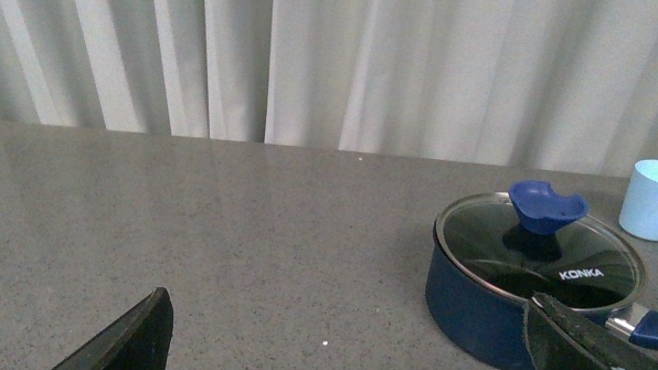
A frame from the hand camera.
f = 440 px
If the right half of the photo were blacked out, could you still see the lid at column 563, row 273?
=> no
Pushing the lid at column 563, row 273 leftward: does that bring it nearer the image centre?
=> yes
